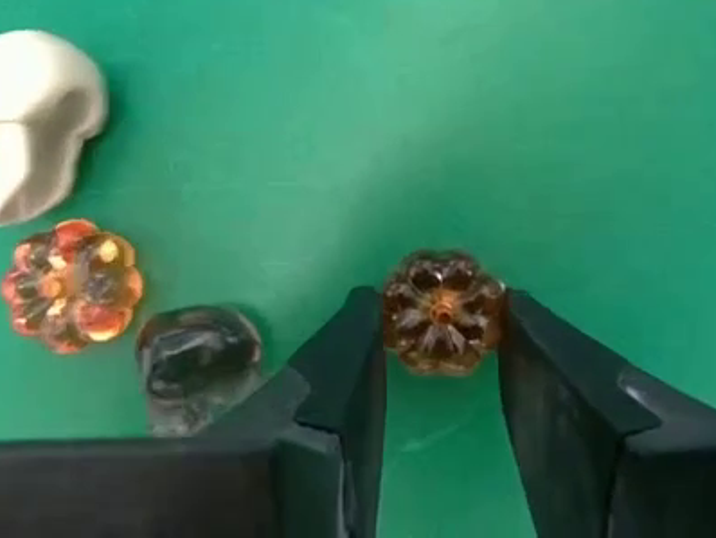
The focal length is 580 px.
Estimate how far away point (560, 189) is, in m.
0.11
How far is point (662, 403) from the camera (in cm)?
6.4
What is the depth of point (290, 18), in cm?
11.1
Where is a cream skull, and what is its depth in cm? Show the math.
Location: (33, 94)
Edges: (10, 33), (58, 203)
Size in pixels = sqrt((58 - 10)^2 + (203 - 33)^2) = 177 px
Real size ≈ 2.9 cm
Depth = focal length * real size / size in pixels = 580 * 2.9 / 177 = 9.5 cm
